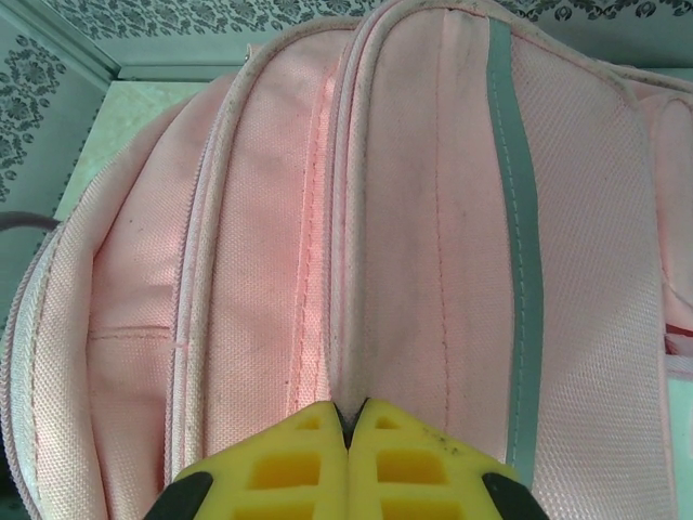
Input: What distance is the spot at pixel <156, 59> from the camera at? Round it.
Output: 61 cm
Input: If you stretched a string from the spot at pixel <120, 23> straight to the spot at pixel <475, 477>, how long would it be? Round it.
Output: 68 cm
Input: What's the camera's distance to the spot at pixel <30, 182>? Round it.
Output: 62 cm
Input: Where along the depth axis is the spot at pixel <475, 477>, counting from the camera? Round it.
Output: 6 cm
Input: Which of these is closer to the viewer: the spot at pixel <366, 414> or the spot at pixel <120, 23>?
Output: The spot at pixel <366, 414>
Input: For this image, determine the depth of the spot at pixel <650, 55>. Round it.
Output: 36 cm
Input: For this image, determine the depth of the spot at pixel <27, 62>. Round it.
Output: 60 cm
